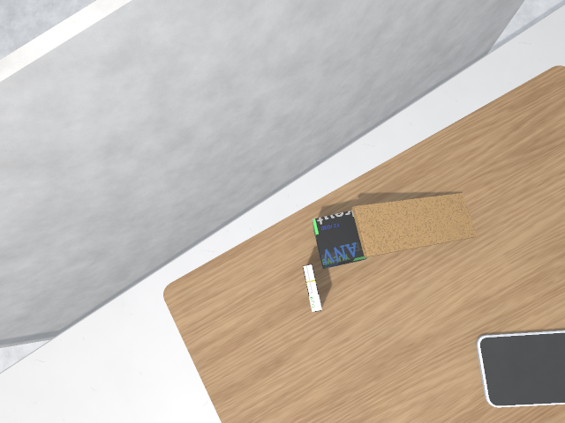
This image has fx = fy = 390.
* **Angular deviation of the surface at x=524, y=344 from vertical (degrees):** 90
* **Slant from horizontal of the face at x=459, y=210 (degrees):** 25
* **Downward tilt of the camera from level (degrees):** 77
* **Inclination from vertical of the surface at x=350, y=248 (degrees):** 90
